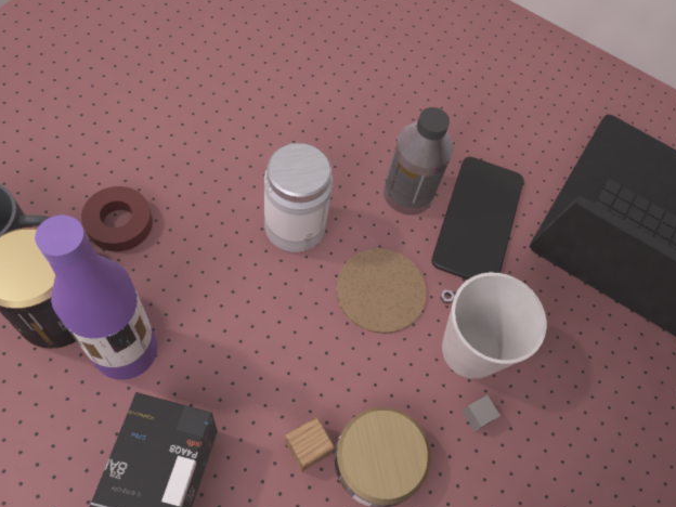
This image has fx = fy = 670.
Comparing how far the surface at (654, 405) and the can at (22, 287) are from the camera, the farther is the surface at (654, 405).
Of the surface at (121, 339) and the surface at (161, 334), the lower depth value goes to the surface at (121, 339).
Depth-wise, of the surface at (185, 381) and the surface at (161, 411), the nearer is the surface at (161, 411).
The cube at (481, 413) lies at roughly 25 in from the camera.
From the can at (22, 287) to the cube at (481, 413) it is 16 in.
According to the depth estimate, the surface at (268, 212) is 26 in from the camera.
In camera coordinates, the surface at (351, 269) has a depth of 28 in.
